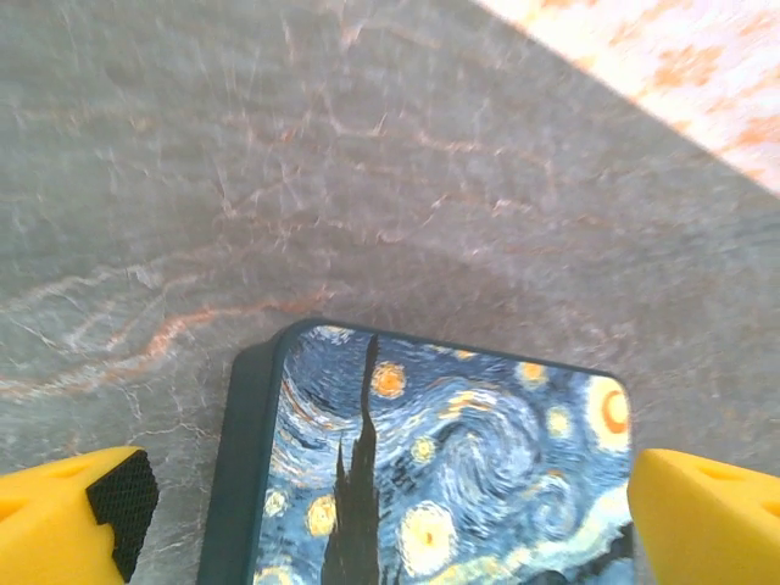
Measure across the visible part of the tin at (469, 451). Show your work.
Real size ≈ 18.2 cm
Edges: (218, 451), (630, 451)
Size in the image = 630 − 218 = 412 px
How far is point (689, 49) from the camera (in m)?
0.386
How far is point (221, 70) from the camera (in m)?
0.236
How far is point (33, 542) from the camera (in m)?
0.065
